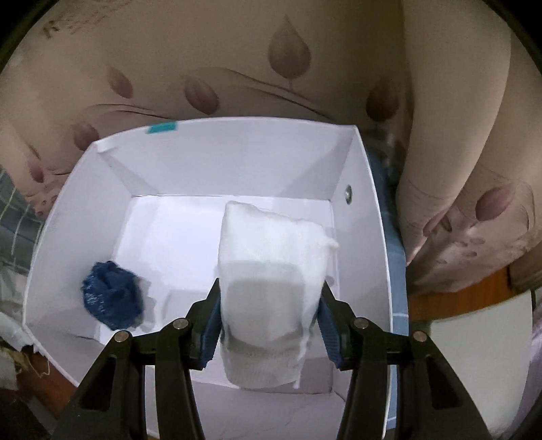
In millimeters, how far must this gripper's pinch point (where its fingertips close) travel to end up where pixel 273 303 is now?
33

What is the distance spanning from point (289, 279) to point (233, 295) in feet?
0.091

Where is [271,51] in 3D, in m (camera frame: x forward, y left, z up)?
(0.188, -0.001, 0.220)

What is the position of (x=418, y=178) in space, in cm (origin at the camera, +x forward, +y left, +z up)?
(14.5, -12.9, 4.5)

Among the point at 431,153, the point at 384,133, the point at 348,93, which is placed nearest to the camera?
the point at 431,153

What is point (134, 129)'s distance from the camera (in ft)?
0.542

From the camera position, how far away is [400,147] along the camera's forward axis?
0.932 ft

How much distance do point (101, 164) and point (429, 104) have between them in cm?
35.0

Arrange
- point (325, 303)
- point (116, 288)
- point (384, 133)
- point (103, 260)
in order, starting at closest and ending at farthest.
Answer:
point (325, 303) → point (116, 288) → point (103, 260) → point (384, 133)

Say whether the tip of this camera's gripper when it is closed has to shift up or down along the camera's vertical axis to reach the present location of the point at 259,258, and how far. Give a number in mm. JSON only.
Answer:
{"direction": "up", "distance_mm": 23}

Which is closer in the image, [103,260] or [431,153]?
[431,153]

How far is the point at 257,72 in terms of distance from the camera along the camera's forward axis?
22.4 centimetres

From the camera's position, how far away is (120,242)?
23.0 centimetres

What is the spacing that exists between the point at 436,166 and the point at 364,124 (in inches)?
8.42

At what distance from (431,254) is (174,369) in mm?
464

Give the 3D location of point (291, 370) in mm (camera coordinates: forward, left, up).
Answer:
(99, -12, -80)

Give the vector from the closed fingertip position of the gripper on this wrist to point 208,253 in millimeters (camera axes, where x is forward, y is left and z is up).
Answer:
(96, 70, 10)

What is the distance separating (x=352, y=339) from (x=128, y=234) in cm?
28.0

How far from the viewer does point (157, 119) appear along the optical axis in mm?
323

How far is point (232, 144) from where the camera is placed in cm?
18.6

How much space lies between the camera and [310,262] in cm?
10.1

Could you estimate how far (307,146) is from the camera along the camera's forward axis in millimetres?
183

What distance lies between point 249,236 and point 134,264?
0.204 metres

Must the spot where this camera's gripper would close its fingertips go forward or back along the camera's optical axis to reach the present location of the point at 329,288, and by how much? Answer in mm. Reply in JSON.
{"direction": "back", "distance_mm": 23}

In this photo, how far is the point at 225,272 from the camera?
0.316 ft

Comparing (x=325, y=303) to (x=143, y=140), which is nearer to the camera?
(x=325, y=303)

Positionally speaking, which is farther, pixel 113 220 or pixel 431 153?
pixel 113 220
